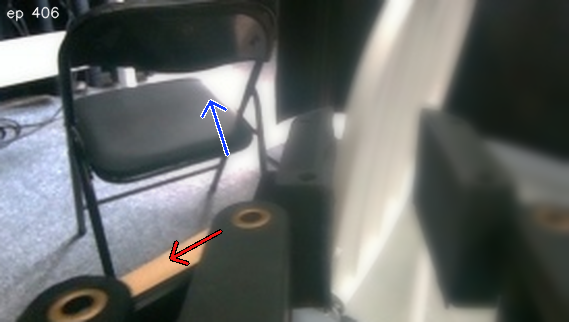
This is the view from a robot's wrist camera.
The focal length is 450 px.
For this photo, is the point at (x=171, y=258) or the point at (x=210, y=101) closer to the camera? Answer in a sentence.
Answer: Pretty sure it's the point at (x=171, y=258).
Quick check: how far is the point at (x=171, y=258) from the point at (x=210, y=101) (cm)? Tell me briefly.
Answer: Best guess: 71.5 centimeters.
